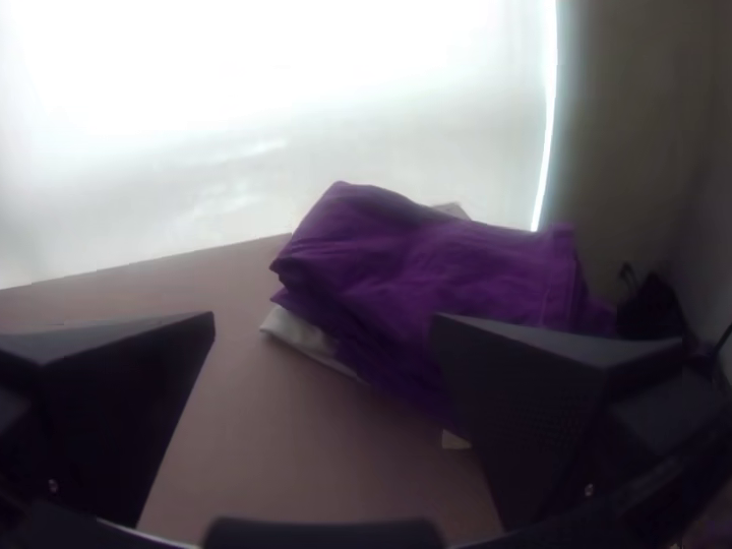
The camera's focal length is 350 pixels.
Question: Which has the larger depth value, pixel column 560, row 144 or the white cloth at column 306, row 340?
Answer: pixel column 560, row 144

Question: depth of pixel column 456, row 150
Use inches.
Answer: about 26.5 in

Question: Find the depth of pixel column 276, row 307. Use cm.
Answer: about 40.2 cm

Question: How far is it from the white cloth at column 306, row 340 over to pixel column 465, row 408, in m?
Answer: about 0.285 m

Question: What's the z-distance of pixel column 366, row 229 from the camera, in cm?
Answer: about 34.5 cm

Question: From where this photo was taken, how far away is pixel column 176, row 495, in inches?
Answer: about 9.5 in

